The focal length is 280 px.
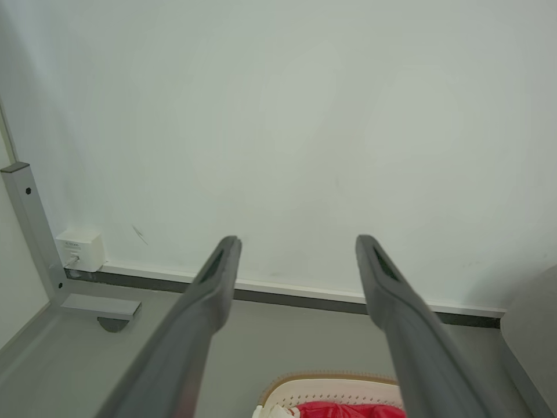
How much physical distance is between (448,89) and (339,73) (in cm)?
20.6

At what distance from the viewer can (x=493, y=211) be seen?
60.9 centimetres

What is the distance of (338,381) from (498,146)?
0.549m

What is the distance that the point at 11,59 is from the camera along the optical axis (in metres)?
0.555

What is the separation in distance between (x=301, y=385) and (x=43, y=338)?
22.89 inches

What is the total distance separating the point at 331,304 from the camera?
755 millimetres

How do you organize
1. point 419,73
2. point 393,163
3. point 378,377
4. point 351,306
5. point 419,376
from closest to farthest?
point 419,376 < point 378,377 < point 419,73 < point 393,163 < point 351,306

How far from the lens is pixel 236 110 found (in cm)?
56.3

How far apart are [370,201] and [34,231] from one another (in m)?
0.674

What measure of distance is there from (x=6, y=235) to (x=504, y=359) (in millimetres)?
1051

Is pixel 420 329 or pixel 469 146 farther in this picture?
pixel 469 146

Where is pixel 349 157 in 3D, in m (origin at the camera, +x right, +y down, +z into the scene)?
(0.147, -0.107, 0.584)

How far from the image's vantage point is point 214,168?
24.34 inches

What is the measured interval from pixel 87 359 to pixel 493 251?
0.954 metres

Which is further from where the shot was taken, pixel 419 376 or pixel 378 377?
pixel 378 377

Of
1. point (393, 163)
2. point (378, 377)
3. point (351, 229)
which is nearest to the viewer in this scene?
point (378, 377)

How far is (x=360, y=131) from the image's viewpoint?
56.1 centimetres

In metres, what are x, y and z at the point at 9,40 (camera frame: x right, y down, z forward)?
(-0.514, -0.322, 0.541)

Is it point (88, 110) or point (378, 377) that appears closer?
point (378, 377)

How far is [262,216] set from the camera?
66.0 centimetres

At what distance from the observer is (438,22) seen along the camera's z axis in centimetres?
47.2

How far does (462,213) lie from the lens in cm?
61.8

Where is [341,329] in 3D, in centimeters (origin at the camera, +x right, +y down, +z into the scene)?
(16.3, 31.2, 71.0)
